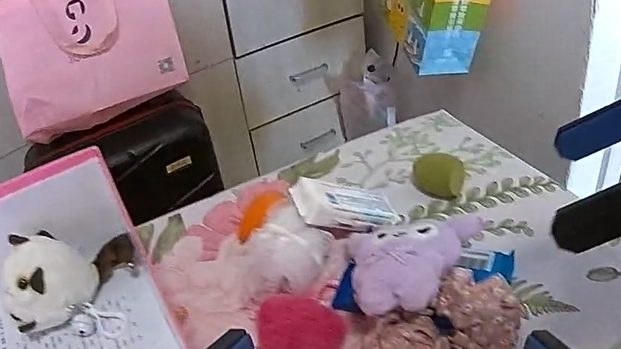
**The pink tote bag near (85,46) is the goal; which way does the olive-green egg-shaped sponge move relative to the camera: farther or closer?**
farther

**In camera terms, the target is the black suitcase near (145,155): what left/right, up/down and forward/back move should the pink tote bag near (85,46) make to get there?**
right: 10.1 centimeters / down: 18.3 centimeters / forward: 6.2 centimeters

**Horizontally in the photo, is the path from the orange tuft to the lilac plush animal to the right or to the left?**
right

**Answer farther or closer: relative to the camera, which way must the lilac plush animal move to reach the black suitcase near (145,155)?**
farther

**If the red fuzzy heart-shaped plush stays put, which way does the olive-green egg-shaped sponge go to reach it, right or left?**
left

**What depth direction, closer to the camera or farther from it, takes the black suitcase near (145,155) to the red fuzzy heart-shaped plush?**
closer

